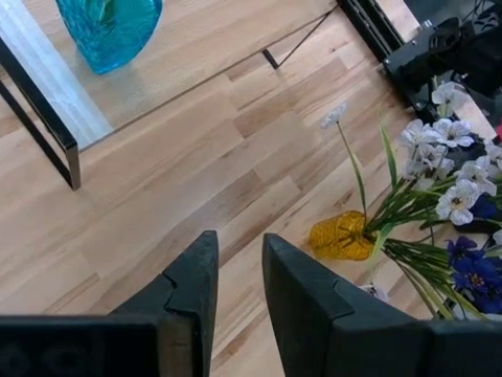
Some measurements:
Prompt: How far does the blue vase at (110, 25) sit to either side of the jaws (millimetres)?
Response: 96 millimetres to the left.

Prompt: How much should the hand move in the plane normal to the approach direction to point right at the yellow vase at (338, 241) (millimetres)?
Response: 173 millimetres to the right, then 185 millimetres down.

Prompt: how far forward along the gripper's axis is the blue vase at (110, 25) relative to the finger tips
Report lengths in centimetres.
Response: 20.9 centimetres.

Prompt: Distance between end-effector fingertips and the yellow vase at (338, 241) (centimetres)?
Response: 43.2 centimetres.

